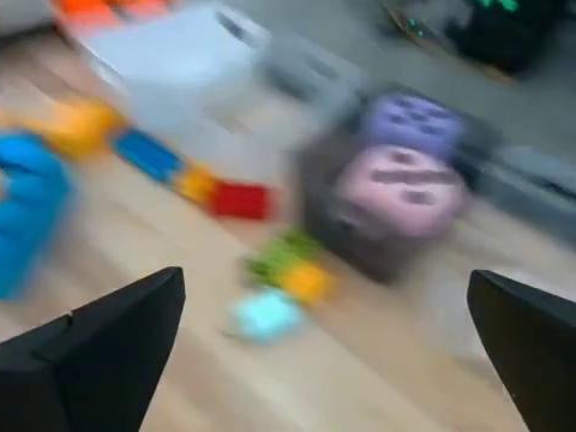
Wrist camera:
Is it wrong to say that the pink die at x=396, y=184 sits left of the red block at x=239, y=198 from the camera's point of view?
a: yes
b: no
a
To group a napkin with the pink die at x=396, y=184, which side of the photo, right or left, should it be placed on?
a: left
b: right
b
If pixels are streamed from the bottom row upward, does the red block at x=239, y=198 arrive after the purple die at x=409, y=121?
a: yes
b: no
b
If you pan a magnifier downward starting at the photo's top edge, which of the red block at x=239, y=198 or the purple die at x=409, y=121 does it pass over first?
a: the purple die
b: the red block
a
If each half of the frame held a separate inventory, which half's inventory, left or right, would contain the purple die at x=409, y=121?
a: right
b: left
a
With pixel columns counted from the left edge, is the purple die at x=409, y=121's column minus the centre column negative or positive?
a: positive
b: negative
a
